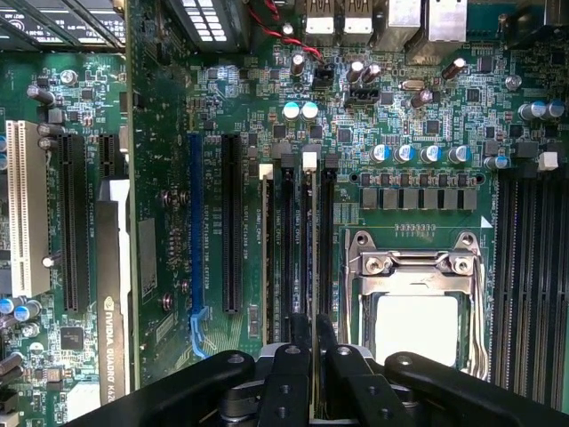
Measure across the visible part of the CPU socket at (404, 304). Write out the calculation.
Physical size ≈ 7.4 cm
Edge pixels: (344, 304), (484, 305)
Apparent size = √((484 − 344)² + (305 − 304)²) = 140 px
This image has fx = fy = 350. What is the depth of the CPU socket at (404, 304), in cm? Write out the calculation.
Distance = focal length × physical size ÷ apparent size = 350 × 7.4 ÷ 140 = 18.5 cm
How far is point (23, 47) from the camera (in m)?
0.17
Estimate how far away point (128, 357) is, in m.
0.12
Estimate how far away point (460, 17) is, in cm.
14.9
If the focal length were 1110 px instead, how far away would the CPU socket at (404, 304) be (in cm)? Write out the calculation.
Distance = focal length × physical size ÷ apparent size = 1110 × 7.4 ÷ 140 = 58.7 cm
